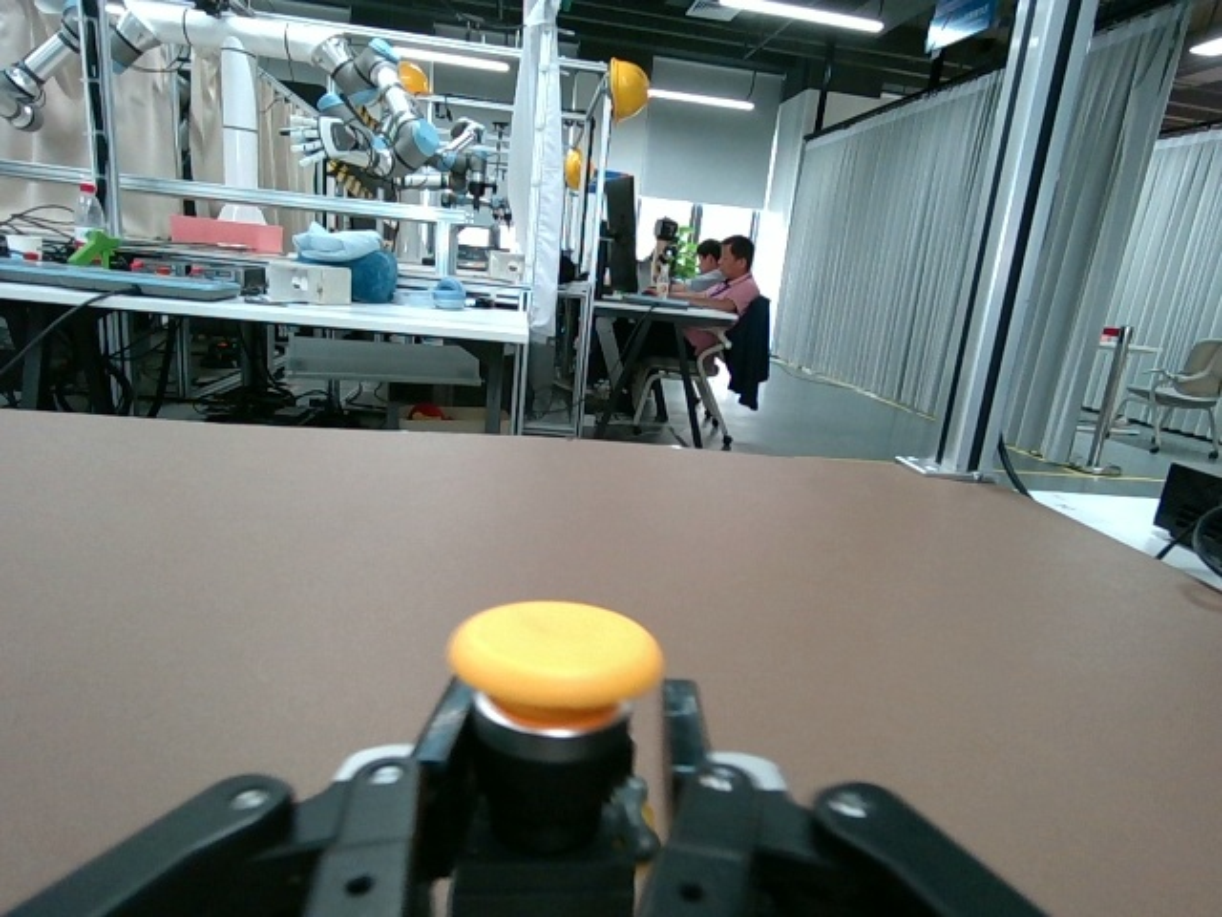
> How wide is the button at (552, 707) from the gripper's point of view? Answer in a sentence.
I'd estimate 38 millimetres.
> depth of the button at (552, 707)
Answer in a sentence.
I'd say 123 millimetres.
